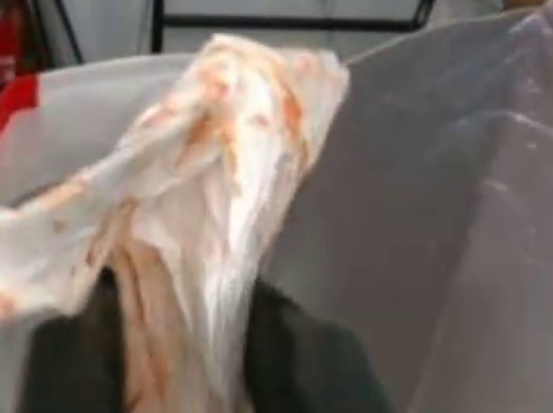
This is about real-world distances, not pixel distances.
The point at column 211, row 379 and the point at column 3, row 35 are 252.6 cm apart.
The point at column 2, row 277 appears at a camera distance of 10.5 cm.
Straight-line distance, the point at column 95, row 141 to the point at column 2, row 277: 12.2 cm.
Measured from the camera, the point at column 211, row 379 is 12.0 cm away.
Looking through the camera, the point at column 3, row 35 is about 240.9 cm away.
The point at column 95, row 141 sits 22.4 cm from the camera.
